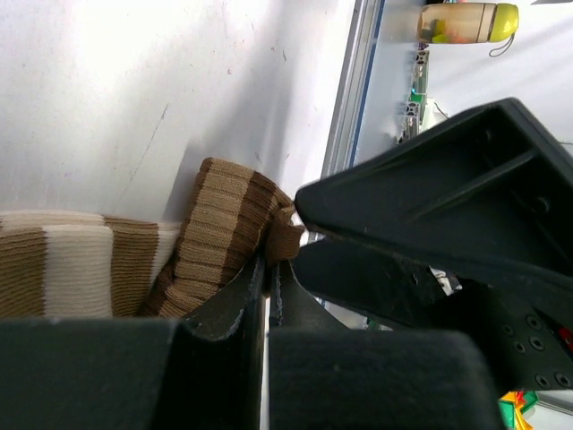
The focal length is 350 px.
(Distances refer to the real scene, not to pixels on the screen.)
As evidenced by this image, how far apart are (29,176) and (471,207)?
5.08 inches

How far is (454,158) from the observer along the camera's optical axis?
5.02 inches

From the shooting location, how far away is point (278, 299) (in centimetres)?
9.2

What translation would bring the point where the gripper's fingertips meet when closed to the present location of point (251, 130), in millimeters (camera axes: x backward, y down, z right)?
(-25, -61, -11)

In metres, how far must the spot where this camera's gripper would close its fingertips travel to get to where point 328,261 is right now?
0.037

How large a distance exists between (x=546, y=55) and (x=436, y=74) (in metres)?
0.426

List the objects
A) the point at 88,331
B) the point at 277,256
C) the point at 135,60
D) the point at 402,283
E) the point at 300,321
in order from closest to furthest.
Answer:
the point at 88,331
the point at 300,321
the point at 135,60
the point at 277,256
the point at 402,283

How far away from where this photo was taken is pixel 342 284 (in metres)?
0.170

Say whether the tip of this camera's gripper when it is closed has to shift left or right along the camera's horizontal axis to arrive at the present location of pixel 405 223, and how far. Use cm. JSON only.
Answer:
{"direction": "right", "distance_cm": 4.5}

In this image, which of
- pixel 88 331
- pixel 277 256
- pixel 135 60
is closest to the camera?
pixel 88 331

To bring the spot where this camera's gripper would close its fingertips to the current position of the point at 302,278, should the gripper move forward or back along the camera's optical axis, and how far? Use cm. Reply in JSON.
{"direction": "forward", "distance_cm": 1.9}

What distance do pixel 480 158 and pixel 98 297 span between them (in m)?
0.136

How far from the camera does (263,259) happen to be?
13.2 centimetres

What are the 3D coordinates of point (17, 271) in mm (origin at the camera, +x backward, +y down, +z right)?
(-78, 12, -60)

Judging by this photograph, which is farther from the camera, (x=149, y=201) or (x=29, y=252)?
(x=149, y=201)

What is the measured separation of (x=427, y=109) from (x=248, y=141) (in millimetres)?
979

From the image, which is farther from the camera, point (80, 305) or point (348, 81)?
point (348, 81)

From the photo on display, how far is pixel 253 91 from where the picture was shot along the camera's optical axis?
0.169 meters

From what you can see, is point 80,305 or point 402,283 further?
point 402,283

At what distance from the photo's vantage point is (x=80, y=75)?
0.088 m

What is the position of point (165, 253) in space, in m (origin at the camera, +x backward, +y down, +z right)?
(-0.121, 0.012, -0.042)

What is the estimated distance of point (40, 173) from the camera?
0.275 feet

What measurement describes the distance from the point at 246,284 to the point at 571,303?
95 mm

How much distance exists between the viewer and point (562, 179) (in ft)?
0.356

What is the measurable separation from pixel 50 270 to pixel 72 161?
0.028 m

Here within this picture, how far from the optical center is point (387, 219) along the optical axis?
0.370ft

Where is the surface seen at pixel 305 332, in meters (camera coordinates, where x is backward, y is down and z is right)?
(-0.033, 0.011, 0.002)
